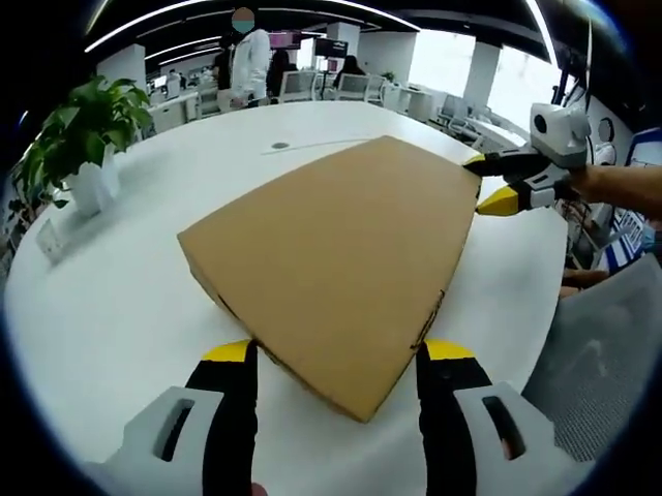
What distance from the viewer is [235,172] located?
35.9 cm

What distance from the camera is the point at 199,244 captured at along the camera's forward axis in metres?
0.112

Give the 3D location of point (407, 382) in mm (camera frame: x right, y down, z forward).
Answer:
(58, 115, 151)

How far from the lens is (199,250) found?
109mm

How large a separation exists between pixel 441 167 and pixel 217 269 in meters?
0.245

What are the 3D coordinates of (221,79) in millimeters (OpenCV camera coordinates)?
(-1348, -1939, 1707)

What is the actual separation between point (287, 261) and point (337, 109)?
2.970 ft

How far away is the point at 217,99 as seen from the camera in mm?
1930

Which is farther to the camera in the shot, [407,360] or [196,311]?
[196,311]

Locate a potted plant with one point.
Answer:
(83, 135)

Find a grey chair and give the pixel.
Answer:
[609,362]

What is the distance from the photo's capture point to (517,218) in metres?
0.355

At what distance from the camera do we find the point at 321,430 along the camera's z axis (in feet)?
0.397

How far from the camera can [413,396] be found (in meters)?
0.143

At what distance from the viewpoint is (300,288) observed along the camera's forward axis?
101 millimetres

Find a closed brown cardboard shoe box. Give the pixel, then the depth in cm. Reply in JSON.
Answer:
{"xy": [331, 248], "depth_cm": 11.9}

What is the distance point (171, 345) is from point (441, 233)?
251mm

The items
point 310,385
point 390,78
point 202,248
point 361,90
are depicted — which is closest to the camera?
point 310,385

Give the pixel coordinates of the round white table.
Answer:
(114,310)

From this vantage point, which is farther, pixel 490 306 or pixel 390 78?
pixel 390 78

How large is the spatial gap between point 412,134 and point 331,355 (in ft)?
2.377
